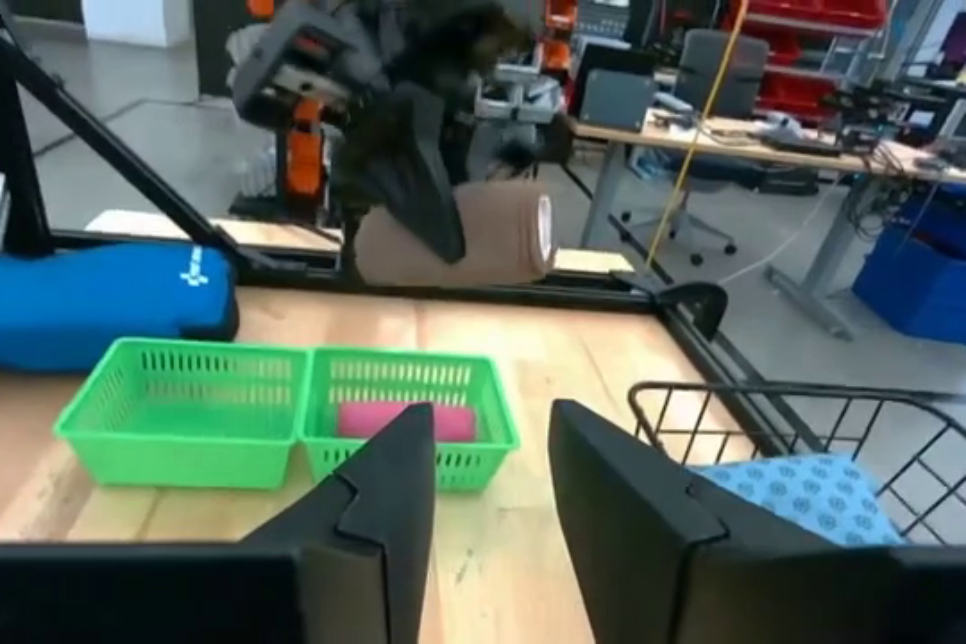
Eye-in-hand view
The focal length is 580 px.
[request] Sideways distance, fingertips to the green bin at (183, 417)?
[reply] Looks like 21.2 cm to the left.
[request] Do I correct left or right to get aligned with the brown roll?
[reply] That's right.
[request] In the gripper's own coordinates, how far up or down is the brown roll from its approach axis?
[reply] 1.5 cm up in the tool frame.
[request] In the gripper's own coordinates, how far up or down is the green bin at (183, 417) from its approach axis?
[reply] You'd move 17.5 cm down.
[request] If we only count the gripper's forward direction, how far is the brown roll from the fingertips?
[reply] Around 16.1 cm to go.
